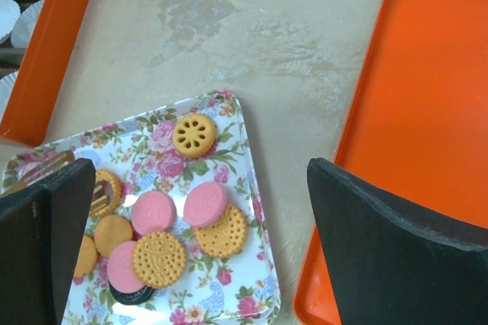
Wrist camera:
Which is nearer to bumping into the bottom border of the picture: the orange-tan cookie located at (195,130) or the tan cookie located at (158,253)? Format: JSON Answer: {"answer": "the tan cookie"}
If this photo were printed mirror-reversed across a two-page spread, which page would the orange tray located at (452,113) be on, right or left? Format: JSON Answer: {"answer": "left"}
